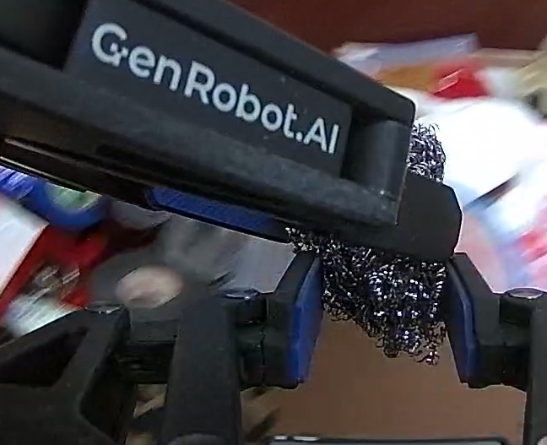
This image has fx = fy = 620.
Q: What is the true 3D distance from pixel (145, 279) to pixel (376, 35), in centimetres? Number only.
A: 25.3
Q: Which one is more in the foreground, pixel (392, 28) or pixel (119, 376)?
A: pixel (119, 376)
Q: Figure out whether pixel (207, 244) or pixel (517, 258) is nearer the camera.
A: pixel (517, 258)
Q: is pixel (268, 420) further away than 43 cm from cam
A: no
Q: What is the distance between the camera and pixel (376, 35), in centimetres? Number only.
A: 46.6
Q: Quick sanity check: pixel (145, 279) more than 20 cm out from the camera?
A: yes
